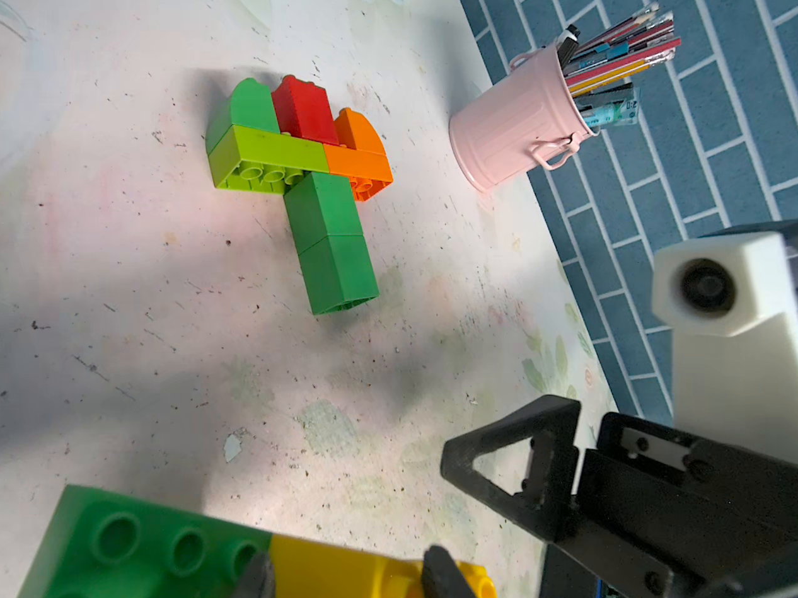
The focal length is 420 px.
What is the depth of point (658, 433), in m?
0.172
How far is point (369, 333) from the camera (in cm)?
30.4
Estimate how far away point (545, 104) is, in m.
0.391
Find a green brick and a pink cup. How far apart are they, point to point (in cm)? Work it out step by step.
Green brick: pixel (246, 109), depth ≈ 23.6 cm
Pink cup: pixel (519, 125), depth ≈ 41.3 cm
Offset across the image ≈ 23.4 cm
Depth offset = 41.3 - 23.6 = 17.7 cm
Distance = √(offset across the image² + depth offset²) = √(23.4² + 17.7²) = 29.3 cm
